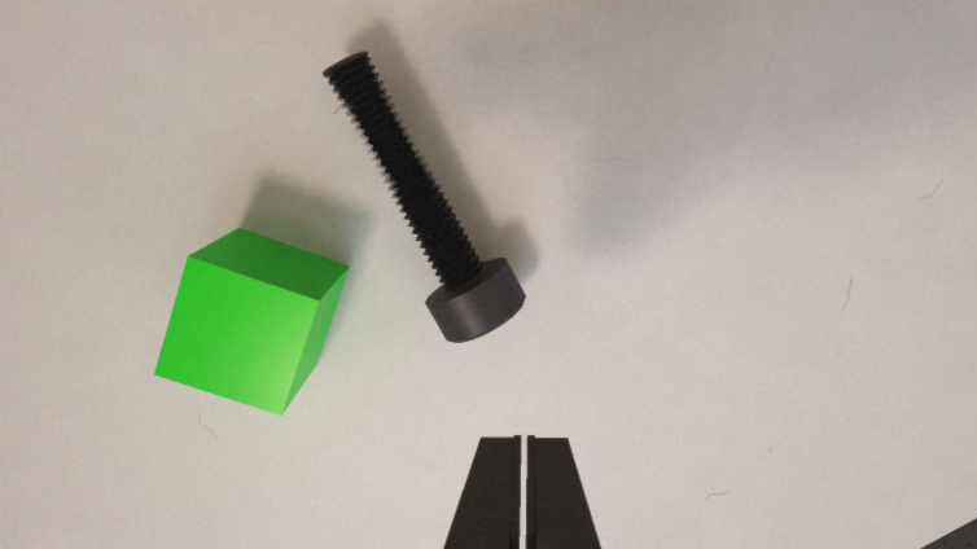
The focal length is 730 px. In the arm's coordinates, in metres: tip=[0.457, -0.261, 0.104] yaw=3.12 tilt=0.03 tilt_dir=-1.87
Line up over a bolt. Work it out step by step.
Bolt: at (464, 277)
Going straight down, the gripper lands at: (524, 341)
Gap right in the picture ≈ -0.014 m
Gap up in the picture ≈ 0.023 m
Picture right, in the arm's axes = (cos(yaw), sin(yaw)) = (cos(3.12), sin(3.12)) = (-1.000, 0.022)
Picture up, in the arm's axes = (-sin(yaw), cos(yaw)) = (-0.022, -1.000)
Move = gap right × picture right + gap up × picture up = -0.014 × (-1.000, 0.022) + 0.023 × (-0.022, -1.000) = (0.013, -0.023) m
Target = tip + move = (0.457, -0.261) + (0.013, -0.023) = (0.470, -0.284) m
Distance to move = √(0.013² + (-0.023)²) = 0.026 m
Lined up to begin with (within 0.02 m)? 0.026 ≥ 0.02, so no
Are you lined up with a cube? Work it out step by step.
Cube: at (250, 319)
Going straight down, the gripper lands at: (524, 341)
Gap right in the picture ≈ -0.061 m
Gap up in the picture ≈ 0.017 m
Picture right, in the arm's axes = (cos(yaw), sin(yaw)) = (cos(3.12), sin(3.12)) = (-1.000, 0.022)
Picture up, in the arm's axes = (-sin(yaw), cos(yaw)) = (-0.022, -1.000)
Move = gap right × picture right + gap up × picture up = -0.061 × (-1.000, 0.022) + 0.017 × (-0.022, -1.000) = (0.061, -0.018) m
Target = tip + move = (0.457, -0.261) + (0.061, -0.018) = (0.518, -0.279) m
Distance to move = √(0.061² + (-0.018)²) = 0.064 m
Lined up (within 0.02 m)? 0.064 ≥ 0.02, so no
